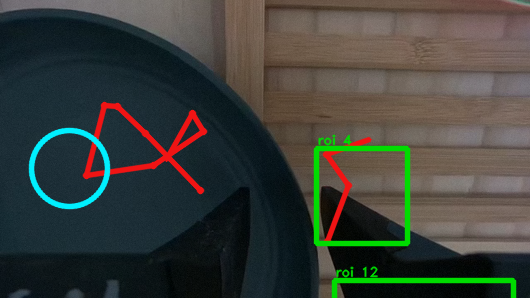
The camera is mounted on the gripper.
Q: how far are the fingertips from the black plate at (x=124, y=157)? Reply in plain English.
That's about 8.3 cm.

